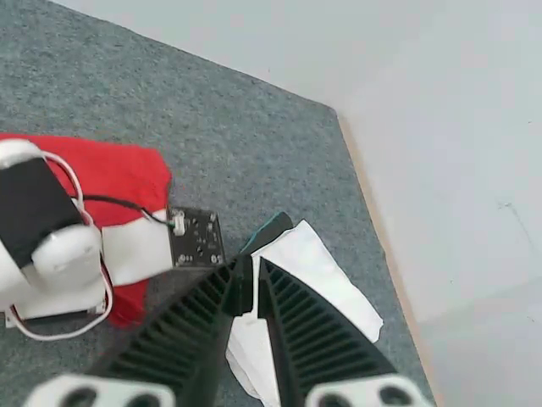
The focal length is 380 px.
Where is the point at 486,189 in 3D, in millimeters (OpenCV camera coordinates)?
(272, -19, 504)

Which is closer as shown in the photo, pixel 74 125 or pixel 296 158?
pixel 74 125

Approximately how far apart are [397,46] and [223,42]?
276 millimetres

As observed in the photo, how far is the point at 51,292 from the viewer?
6.95 inches

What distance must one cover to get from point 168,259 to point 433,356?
46.8 centimetres

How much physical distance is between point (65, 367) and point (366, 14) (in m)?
0.562

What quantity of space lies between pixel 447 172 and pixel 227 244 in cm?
33.6

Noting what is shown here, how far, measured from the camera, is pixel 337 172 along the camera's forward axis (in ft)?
2.081

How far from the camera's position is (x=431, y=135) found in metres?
0.578

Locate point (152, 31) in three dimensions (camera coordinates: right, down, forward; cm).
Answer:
(-17.6, -23.8, 53.0)

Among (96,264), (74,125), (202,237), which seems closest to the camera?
(96,264)

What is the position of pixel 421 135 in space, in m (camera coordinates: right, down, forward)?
(0.219, -0.106, 0.593)

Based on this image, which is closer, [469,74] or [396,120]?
[469,74]

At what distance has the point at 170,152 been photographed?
1.498ft

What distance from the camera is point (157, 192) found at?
1.354ft

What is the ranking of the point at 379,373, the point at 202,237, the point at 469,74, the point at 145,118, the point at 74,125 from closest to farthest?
the point at 379,373 < the point at 202,237 < the point at 74,125 < the point at 145,118 < the point at 469,74

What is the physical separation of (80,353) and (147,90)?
0.319 meters

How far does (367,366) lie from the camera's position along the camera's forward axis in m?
0.084

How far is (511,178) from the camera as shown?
48.0 cm

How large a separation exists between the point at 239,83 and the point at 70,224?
1.629 ft

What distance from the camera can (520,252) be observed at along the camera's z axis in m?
0.464

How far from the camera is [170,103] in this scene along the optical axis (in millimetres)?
497

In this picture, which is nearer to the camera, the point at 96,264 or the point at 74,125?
the point at 96,264
